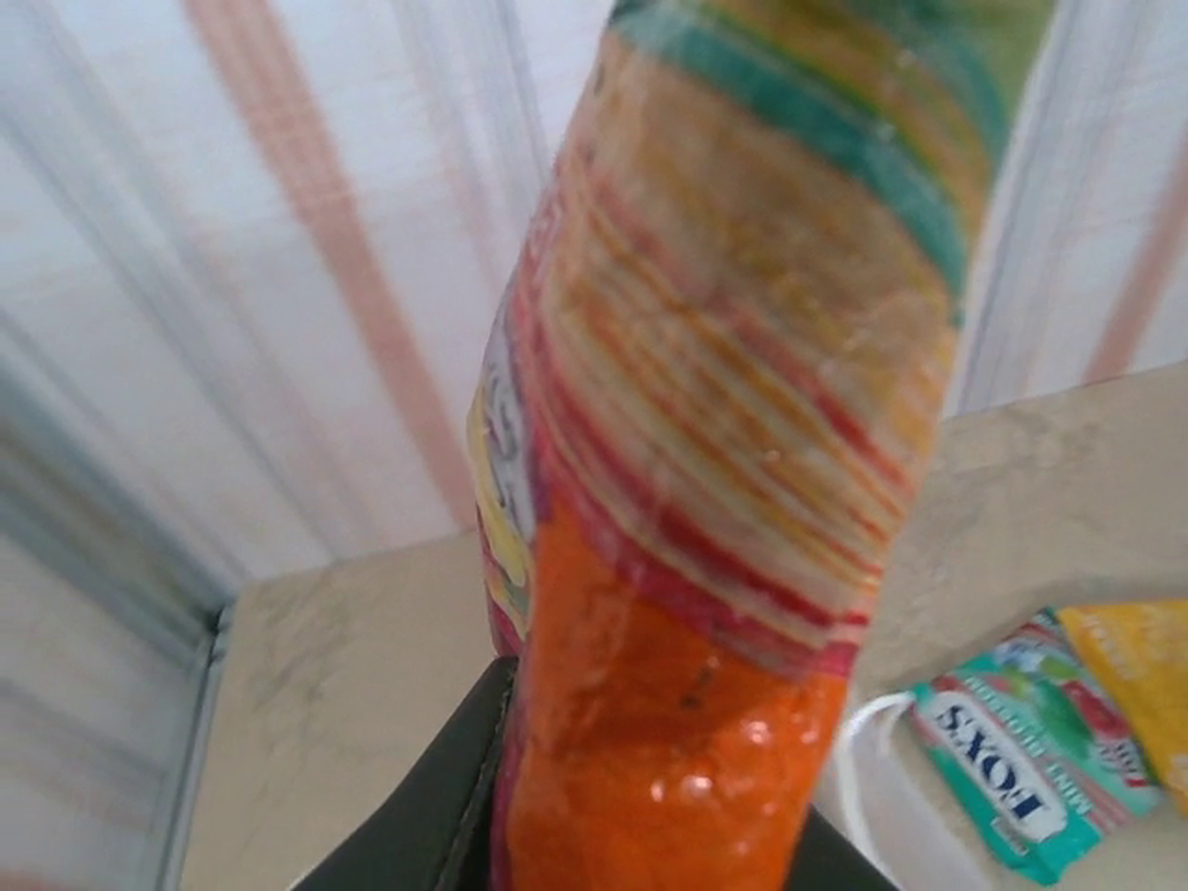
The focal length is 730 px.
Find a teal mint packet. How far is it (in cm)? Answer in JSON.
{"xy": [1036, 752], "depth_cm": 46.0}
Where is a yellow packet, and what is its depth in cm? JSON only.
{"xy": [1133, 645], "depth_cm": 47.6}
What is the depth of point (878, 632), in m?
0.56
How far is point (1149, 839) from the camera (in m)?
0.45
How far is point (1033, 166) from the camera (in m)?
0.52
